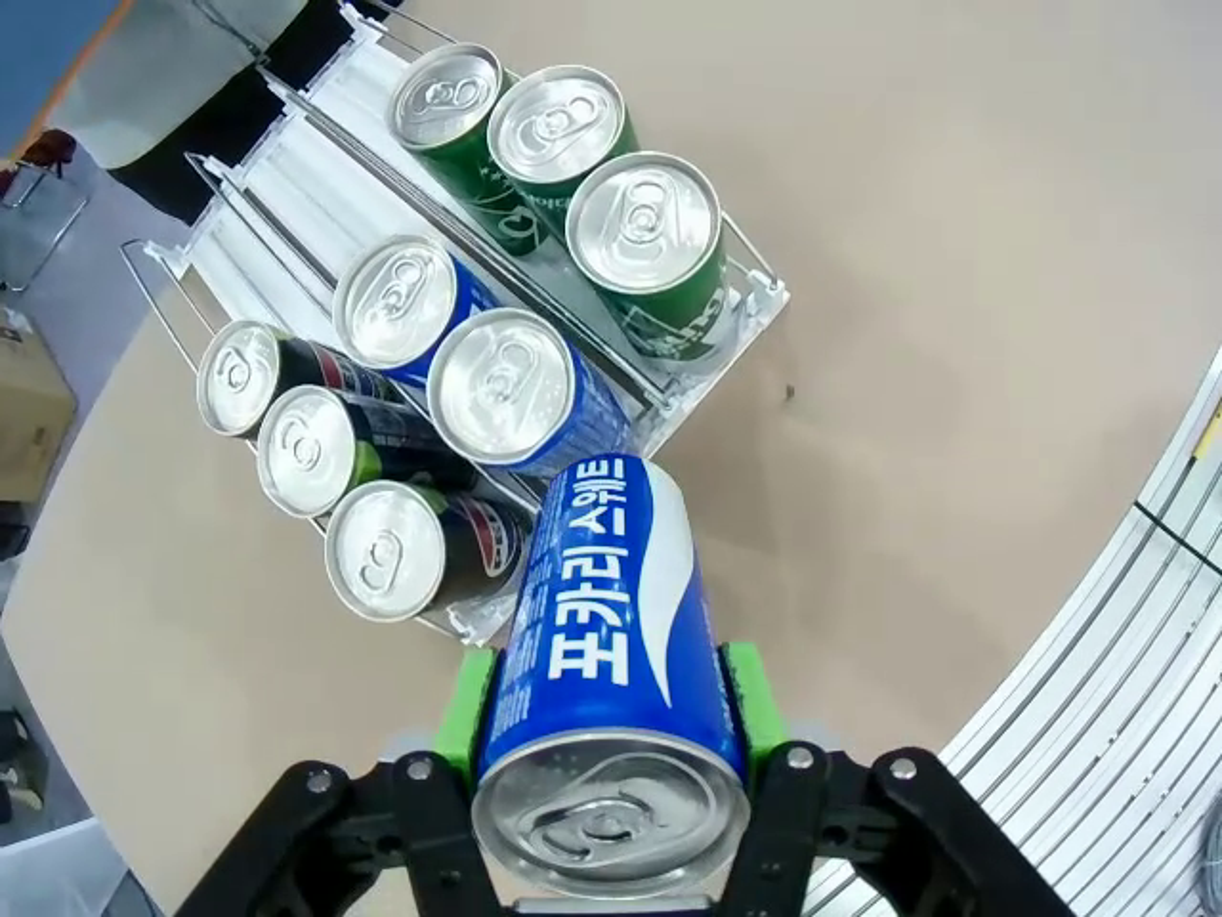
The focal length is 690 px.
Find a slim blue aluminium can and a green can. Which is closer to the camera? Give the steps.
Slim blue aluminium can: pixel (608, 797), depth ≈ 10.6 cm
Green can: pixel (558, 125), depth ≈ 22.8 cm
Compare the depths: 10.6 < 22.8
Answer: slim blue aluminium can
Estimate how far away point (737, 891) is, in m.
0.08
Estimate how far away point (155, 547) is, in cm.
42.3
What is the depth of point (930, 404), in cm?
32.8
